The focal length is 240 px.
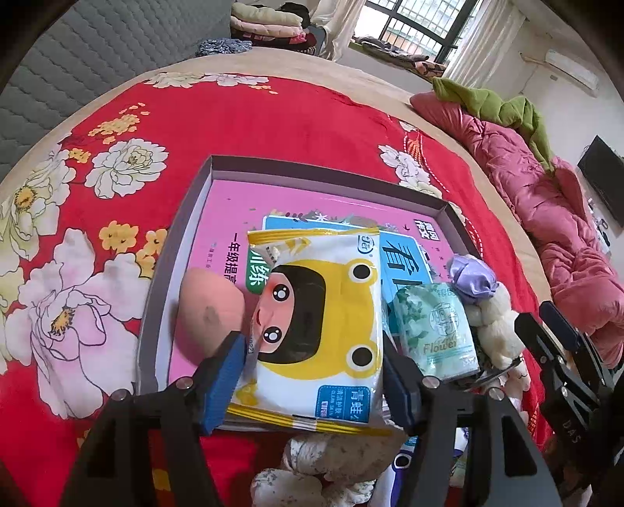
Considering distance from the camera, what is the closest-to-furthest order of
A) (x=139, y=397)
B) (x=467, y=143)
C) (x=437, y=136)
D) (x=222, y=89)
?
(x=139, y=397) < (x=222, y=89) < (x=437, y=136) < (x=467, y=143)

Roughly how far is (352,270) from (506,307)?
5.85 inches

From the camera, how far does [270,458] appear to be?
10.9cm

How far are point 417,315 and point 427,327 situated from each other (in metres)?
0.012

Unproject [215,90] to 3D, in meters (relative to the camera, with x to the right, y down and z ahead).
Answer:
(-0.179, -0.350, 0.334)

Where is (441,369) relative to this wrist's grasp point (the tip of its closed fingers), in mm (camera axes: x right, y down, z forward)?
(89, 30, 4)

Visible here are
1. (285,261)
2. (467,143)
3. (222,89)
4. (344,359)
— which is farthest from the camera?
(467,143)

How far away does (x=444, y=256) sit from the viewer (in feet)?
0.826

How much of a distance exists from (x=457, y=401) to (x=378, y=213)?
229 mm

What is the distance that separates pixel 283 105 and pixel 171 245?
35.5 centimetres

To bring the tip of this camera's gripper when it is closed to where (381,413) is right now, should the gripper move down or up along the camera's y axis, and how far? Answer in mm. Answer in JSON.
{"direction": "down", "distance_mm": 23}

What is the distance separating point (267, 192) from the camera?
0.230 meters

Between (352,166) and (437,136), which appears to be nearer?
(352,166)

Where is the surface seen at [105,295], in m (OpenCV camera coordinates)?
(-0.147, 0.016, 0.126)

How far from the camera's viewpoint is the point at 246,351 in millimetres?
107

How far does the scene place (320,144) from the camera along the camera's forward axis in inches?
12.33

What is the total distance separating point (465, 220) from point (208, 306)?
0.385m

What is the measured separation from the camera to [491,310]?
0.480 feet

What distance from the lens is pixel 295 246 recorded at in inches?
4.88

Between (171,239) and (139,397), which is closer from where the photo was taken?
(139,397)

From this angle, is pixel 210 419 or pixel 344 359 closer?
pixel 210 419

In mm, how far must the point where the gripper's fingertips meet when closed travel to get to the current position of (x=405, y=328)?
77

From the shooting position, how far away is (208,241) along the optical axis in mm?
179

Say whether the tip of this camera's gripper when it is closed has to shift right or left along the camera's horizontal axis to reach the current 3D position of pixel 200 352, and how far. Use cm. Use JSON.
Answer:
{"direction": "left", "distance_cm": 6.4}

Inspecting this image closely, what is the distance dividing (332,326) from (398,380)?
1.46 inches

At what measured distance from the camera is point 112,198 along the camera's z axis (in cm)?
16.2

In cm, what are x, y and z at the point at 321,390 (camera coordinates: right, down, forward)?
(0.5, 4.8, 9.0)
